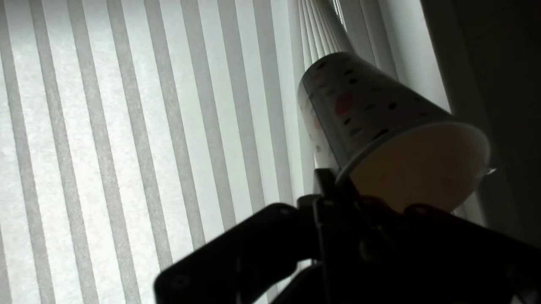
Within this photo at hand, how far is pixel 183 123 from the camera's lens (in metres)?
0.461

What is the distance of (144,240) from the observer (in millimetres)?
458

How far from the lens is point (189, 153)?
1.518 feet

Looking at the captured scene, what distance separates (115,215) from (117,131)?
0.123m

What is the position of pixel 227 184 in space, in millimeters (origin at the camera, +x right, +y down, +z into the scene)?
(-69, 47, 468)

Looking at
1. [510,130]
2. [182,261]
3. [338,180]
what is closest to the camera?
[182,261]

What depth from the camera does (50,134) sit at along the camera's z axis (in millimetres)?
453

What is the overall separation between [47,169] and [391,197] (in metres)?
0.478

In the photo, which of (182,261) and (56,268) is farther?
(56,268)

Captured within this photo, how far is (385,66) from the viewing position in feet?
1.616

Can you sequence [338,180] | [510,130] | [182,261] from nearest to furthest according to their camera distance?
[182,261], [338,180], [510,130]

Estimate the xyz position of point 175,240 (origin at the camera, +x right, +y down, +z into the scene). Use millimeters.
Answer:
(-145, 129, 461)

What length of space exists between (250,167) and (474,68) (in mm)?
341

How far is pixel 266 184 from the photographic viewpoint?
1.553 feet

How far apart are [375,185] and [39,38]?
0.510 m

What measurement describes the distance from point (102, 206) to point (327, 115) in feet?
1.348

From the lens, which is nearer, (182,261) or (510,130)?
(182,261)

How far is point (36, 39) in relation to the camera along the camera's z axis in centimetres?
44.8

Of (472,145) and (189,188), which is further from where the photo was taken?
(189,188)

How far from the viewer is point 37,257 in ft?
1.479

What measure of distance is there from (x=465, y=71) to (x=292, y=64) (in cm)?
23.5

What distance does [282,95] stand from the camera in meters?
0.468

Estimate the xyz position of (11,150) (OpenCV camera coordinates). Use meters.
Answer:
(-0.379, -0.005, 0.450)
